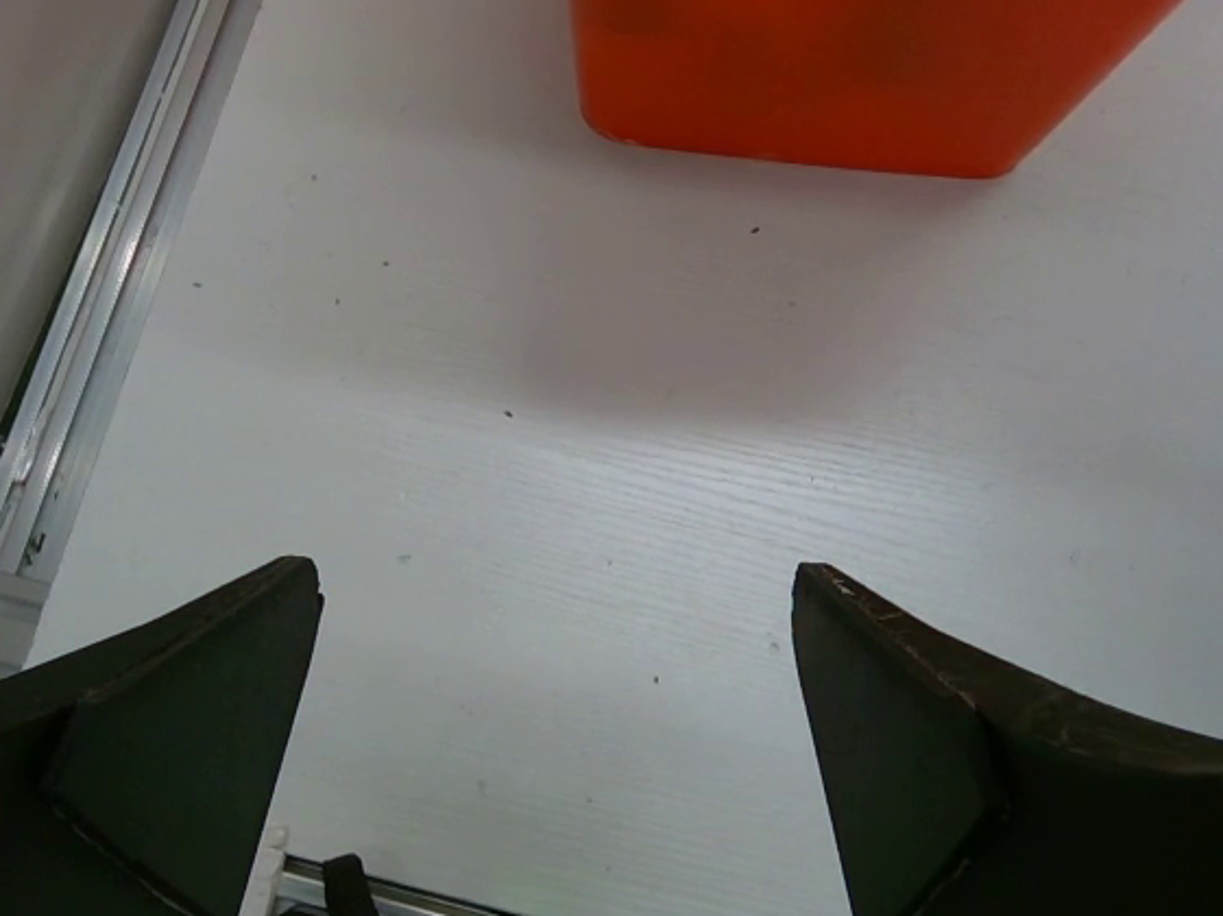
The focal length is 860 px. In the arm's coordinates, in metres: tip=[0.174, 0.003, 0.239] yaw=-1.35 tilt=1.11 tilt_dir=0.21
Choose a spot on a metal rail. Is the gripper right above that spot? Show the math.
Metal rail: at (97, 369)
Going straight down, the gripper lands at: (560, 640)
Error right in the picture ≈ -0.236 m
Error up in the picture ≈ 0.132 m
Picture right, in the arm's axes = (cos(yaw), sin(yaw)) = (cos(-1.35), sin(-1.35)) = (0.219, -0.976)
Picture up, in the arm's axes = (-sin(yaw), cos(yaw)) = (0.976, 0.219)
Move = error right × picture right + error up × picture up = -0.236 × (0.219, -0.976) + 0.132 × (0.976, 0.219) = (0.077, 0.259) m
New position = tip + move = (0.174, 0.003) + (0.077, 0.259) = (0.251, 0.262) m
Distance to move = √(0.077² + 0.259²) = 0.270 m
Lined up (within 0.02 m)? 0.270 ≥ 0.02, so no
